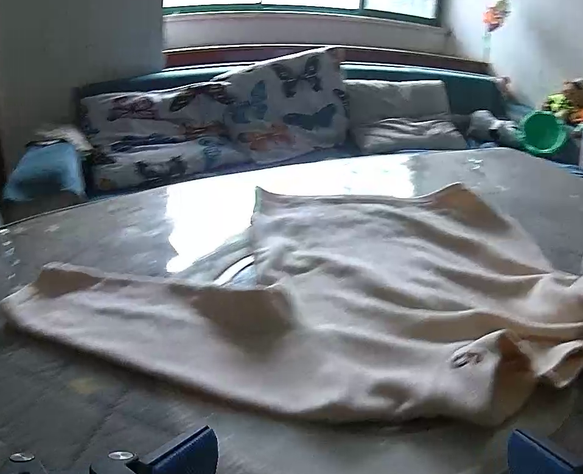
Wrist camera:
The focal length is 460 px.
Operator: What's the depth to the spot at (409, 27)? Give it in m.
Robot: 2.88 metres.
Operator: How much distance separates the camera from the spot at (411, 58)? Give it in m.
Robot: 2.57 metres.
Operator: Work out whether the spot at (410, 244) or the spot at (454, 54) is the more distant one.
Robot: The spot at (454, 54).
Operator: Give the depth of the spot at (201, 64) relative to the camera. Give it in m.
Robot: 2.09 metres.
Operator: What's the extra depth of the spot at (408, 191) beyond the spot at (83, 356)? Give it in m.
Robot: 0.28 metres.
